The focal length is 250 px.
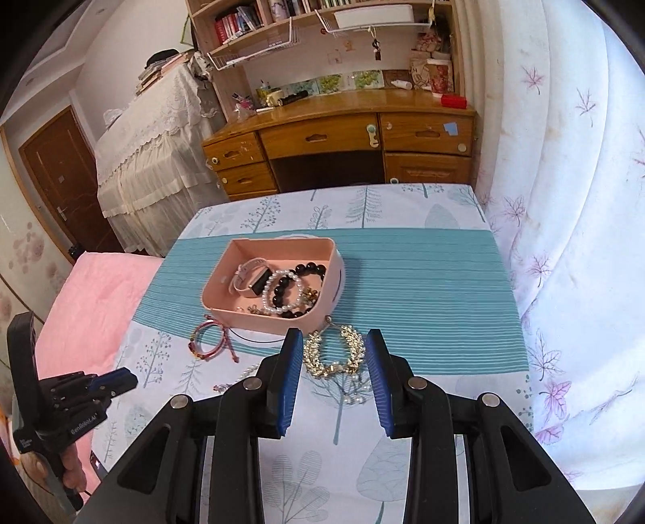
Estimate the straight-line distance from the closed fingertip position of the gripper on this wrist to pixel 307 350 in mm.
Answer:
158

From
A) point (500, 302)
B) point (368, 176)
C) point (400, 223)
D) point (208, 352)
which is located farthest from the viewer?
point (368, 176)

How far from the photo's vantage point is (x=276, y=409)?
0.228 ft

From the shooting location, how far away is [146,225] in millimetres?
1356

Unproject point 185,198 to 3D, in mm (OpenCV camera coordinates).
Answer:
(-813, -431, 1130)

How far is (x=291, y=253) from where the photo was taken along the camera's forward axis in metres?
0.370

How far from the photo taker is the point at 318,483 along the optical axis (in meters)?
0.183

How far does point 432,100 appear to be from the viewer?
2.327ft

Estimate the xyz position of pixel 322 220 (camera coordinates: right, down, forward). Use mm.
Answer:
(-19, -102, 435)

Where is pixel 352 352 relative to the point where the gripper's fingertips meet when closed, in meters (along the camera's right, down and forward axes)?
(0.020, 0.048, 0.138)

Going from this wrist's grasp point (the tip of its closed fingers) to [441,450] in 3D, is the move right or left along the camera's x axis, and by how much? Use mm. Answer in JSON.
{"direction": "right", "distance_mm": 27}

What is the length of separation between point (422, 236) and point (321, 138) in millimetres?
697

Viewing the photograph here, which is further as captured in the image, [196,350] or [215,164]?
[215,164]

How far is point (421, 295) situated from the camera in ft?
0.979

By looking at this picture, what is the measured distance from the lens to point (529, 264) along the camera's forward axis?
413 mm

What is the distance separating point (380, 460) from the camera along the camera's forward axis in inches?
7.45

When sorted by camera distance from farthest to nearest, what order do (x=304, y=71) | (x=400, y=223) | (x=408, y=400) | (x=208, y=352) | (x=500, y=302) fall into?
1. (x=304, y=71)
2. (x=400, y=223)
3. (x=208, y=352)
4. (x=500, y=302)
5. (x=408, y=400)

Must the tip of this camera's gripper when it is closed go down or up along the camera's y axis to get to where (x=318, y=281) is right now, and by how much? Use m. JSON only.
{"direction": "up", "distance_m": 0.030}

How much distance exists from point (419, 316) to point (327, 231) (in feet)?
0.702

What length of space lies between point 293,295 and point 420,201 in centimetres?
28.0

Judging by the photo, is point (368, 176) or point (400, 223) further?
point (368, 176)

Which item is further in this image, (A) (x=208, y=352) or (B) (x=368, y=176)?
(B) (x=368, y=176)

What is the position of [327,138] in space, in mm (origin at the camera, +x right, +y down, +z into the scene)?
(-24, -529, 838)

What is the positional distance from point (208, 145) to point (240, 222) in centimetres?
79.0

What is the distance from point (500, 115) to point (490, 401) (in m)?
0.709

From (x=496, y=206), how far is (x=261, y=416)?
713mm

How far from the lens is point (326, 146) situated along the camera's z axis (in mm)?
867
